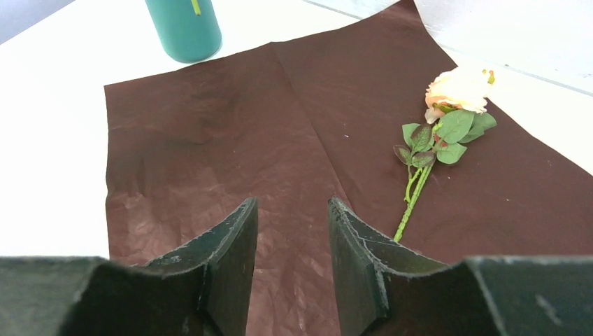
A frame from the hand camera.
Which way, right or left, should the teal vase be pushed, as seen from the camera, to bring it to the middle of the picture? right
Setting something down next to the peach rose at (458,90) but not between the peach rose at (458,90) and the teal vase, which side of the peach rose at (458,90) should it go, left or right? right
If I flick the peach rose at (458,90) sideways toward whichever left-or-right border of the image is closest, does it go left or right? right
